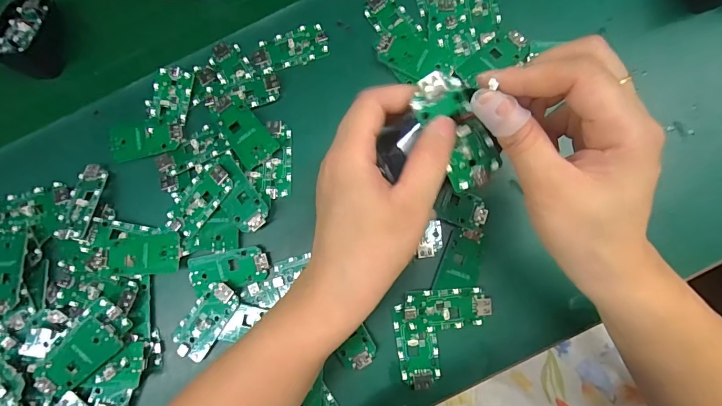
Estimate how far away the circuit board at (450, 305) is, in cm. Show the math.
Edge pixels: (395, 311), (492, 305)
Real span ≈ 7.3 cm
Span in the image = √((492 - 395)² + (311 - 305)²) = 97 px
Focal length ≈ 370 px
Distance = focal length × real span / span in the image = 370 × 7.3 / 97 = 27.8 cm
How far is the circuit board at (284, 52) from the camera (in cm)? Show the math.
Edge pixels: (252, 64), (327, 35)
Real span ≈ 6.9 cm
Span in the image = √((327 - 252)² + (64 - 35)²) = 80 px
Distance = focal length × real span / span in the image = 370 × 6.9 / 80 = 31.9 cm
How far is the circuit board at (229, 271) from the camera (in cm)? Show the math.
Edge pixels: (189, 279), (269, 262)
Real span ≈ 6.5 cm
Span in the image = √((269 - 189)² + (279 - 262)²) = 82 px
Distance = focal length × real span / span in the image = 370 × 6.5 / 82 = 29.3 cm
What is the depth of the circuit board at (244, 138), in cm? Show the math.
Edge pixels: (219, 99), (265, 160)
Real span ≈ 6.3 cm
Span in the image = √((265 - 219)² + (160 - 99)²) = 76 px
Distance = focal length × real span / span in the image = 370 × 6.3 / 76 = 30.7 cm
